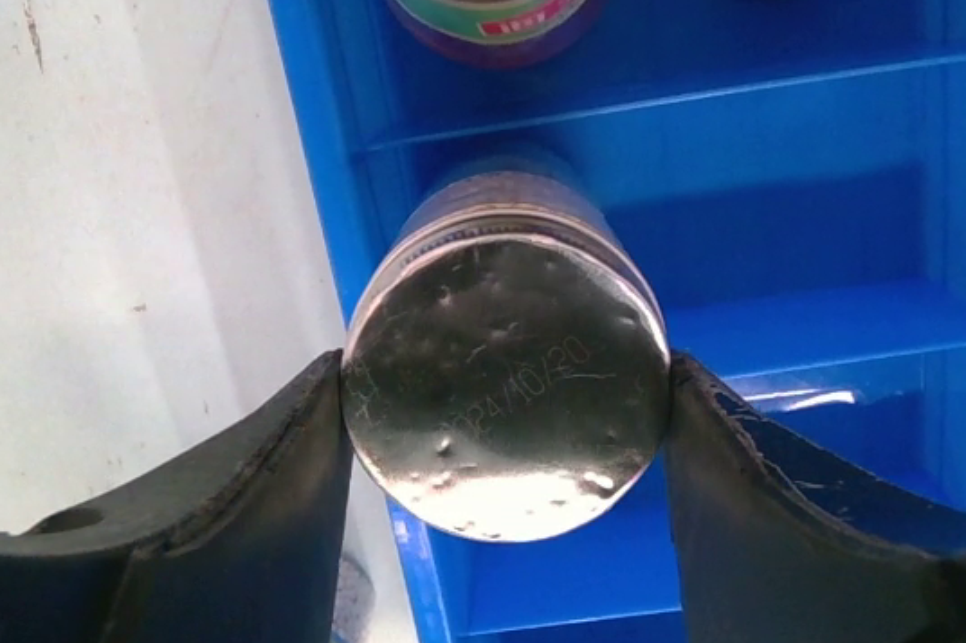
(1) Does the width of the grey-lidded jar at (507, 353) exceed 10 centimetres?
Solution: Nope
(2) Which one is more distant from the lens: the blue tray at (842, 148) or the grey-lidded jar at (507, 353)?
Solution: blue tray
(3) how far is the grey-lidded jar at (507, 353) from the blue tray at (842, 148) in real life
Answer in cm. Number only.
Solution: 18.9
